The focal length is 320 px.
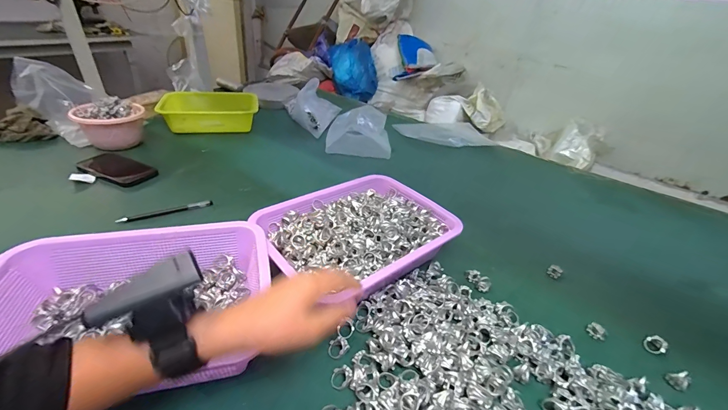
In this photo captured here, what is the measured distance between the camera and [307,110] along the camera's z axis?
3.460 ft

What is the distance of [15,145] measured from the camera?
29.68 inches

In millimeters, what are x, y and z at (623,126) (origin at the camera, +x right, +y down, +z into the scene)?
(1305, -394, 1614)

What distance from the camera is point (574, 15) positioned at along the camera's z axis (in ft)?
4.918

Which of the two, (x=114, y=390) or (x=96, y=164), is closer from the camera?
(x=114, y=390)

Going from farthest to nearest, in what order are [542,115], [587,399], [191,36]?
[542,115]
[191,36]
[587,399]

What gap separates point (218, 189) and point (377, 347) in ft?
1.590

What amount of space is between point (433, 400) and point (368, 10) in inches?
76.79

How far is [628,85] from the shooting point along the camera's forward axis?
5.050ft

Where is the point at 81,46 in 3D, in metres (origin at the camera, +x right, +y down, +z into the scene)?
(-0.744, -0.417, 0.847)

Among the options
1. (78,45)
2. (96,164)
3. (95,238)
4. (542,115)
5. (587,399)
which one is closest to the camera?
(587,399)

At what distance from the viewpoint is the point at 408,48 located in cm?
185.0

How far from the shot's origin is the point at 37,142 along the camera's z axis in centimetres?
77.5

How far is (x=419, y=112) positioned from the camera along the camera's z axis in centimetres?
183.5

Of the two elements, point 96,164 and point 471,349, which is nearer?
point 471,349

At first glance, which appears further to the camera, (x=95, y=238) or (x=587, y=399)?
(x=95, y=238)

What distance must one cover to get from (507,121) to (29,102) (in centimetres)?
201.0

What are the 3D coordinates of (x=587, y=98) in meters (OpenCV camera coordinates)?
(1.153, -0.551, 1.658)

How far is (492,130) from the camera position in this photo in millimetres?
1760

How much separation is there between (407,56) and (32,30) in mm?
1838

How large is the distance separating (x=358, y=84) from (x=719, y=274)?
64.89 inches

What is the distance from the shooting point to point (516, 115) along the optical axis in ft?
6.144

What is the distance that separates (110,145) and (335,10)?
5.677 feet
